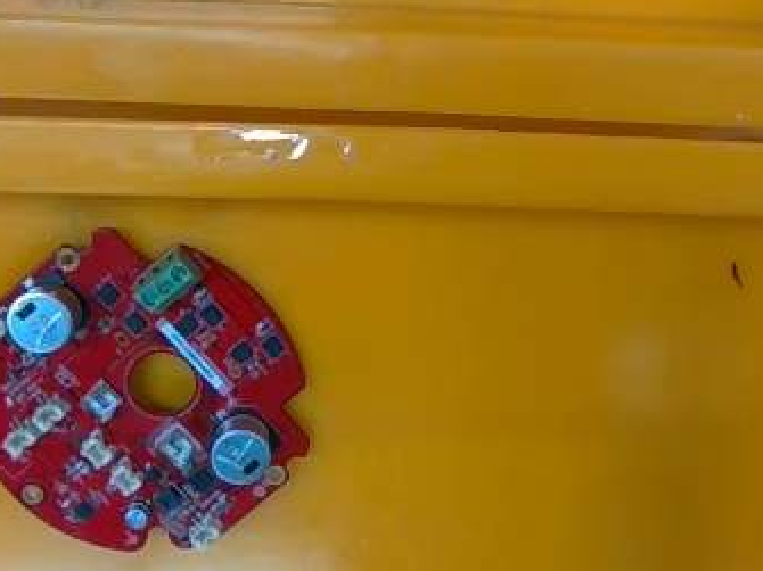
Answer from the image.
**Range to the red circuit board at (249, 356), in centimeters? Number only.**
25.8

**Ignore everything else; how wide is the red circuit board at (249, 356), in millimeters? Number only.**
91

